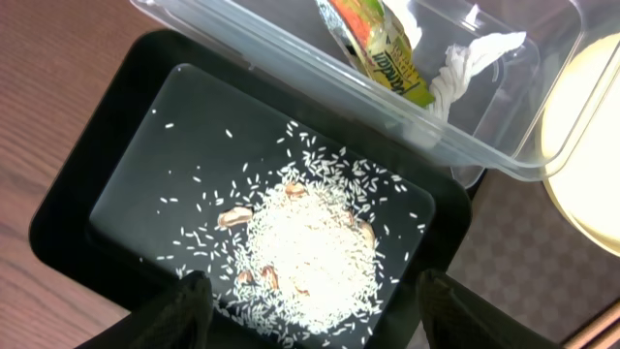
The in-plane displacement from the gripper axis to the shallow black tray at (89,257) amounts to 17.6 cm to the left and 9.5 cm down.
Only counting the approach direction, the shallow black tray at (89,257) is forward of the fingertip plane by 12.2 cm.
